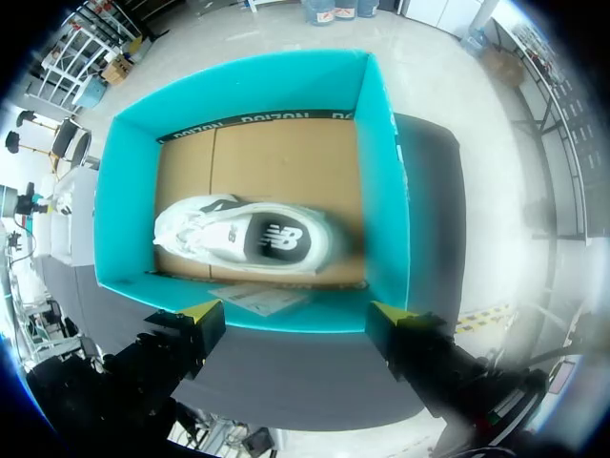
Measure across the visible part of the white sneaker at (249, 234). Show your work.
True span ≈ 8.0 cm
Opposite edges: (244, 270), (254, 203)
Apparent span = √((254 − 244)² + (270 − 203)²) = 68 px
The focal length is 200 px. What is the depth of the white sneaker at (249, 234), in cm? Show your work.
Depth = focal length × true span / apparent span = 200 × 8.0 / 68 = 23.5 cm
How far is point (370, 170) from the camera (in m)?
0.242
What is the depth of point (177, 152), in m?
0.330
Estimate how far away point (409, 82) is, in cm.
28.6
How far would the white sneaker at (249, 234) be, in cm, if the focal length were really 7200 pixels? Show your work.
Depth = focal length × true span / apparent span = 7200 × 8.0 / 68 = 847.1 cm
